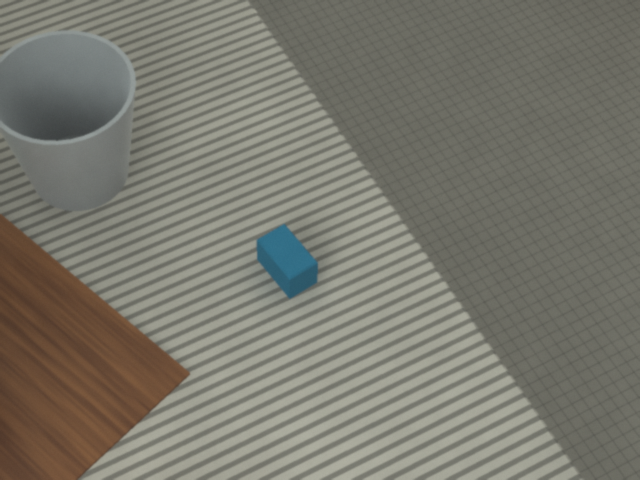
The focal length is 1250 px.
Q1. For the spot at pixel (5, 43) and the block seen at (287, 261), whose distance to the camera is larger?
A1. the spot at pixel (5, 43)

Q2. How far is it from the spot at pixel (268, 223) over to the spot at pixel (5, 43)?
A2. 246mm

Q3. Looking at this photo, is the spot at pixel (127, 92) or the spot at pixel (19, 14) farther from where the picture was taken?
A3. the spot at pixel (19, 14)

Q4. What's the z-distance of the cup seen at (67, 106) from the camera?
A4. 826mm

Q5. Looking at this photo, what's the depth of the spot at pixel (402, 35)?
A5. 2097mm

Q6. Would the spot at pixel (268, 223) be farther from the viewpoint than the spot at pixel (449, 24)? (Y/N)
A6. N

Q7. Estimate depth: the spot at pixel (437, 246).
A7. 1861mm

